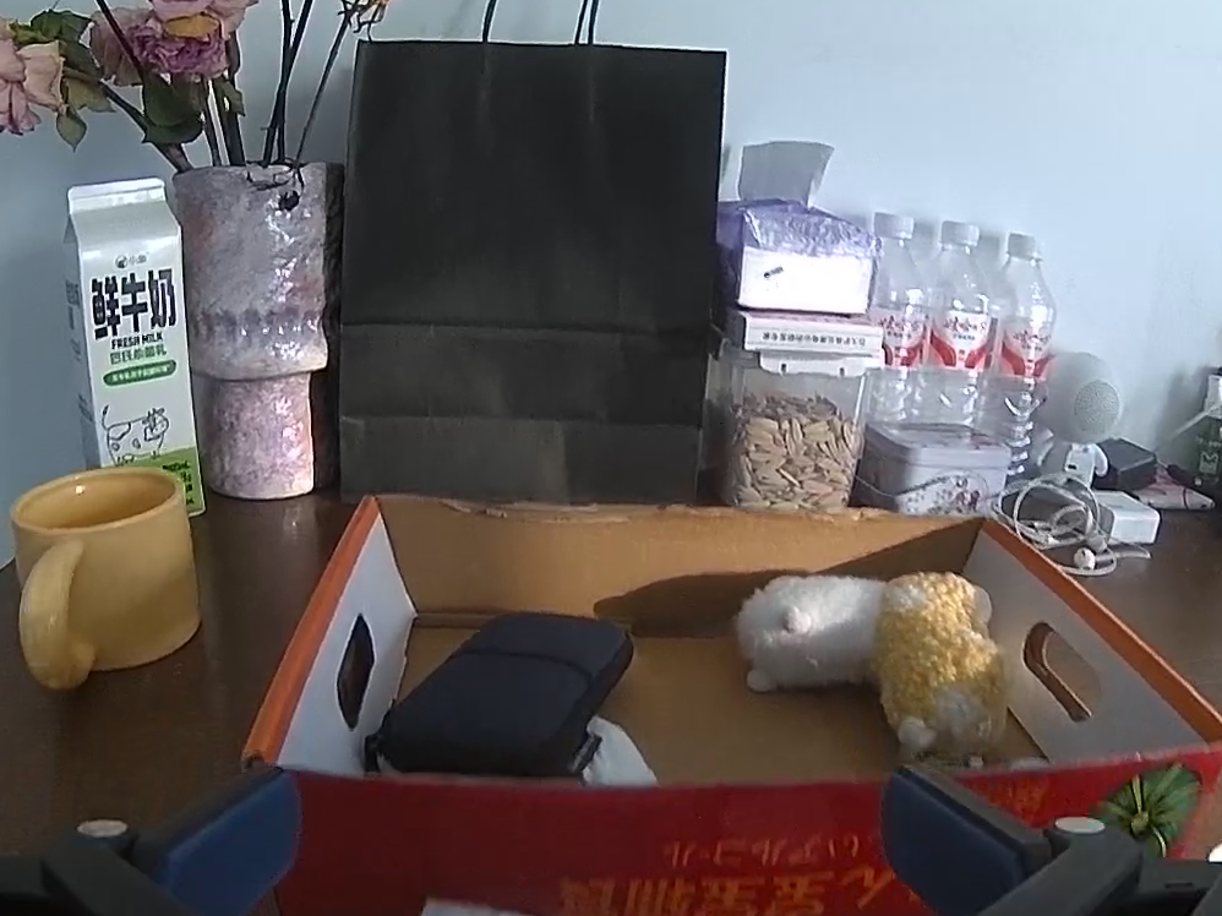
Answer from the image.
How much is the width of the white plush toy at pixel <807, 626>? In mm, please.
Looks like 64mm.
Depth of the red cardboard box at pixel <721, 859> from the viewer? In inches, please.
Maybe 9.8in.
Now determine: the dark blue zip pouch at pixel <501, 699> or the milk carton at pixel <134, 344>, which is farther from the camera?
The more distant is the milk carton.
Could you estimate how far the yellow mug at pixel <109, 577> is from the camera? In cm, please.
Roughly 37.9cm.
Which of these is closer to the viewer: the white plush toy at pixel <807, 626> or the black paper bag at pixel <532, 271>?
The white plush toy is closest.
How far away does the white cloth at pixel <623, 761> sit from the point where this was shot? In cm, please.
Estimated at 34.6cm.
